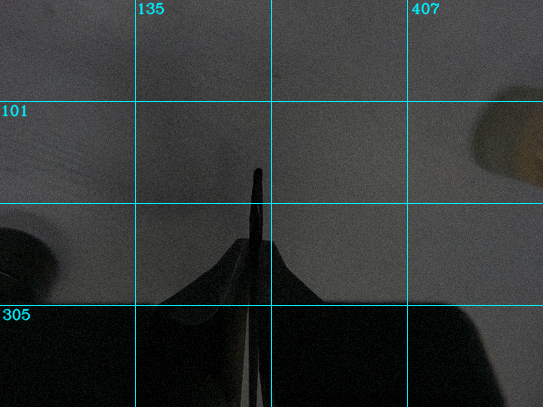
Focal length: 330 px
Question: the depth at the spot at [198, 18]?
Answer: About 13.7 cm

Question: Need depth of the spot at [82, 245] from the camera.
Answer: About 16.2 cm

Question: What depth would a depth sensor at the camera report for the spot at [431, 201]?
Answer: About 21.4 cm

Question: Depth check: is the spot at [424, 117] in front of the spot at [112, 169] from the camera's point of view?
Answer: Nope

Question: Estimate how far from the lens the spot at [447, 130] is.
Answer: About 19.5 cm

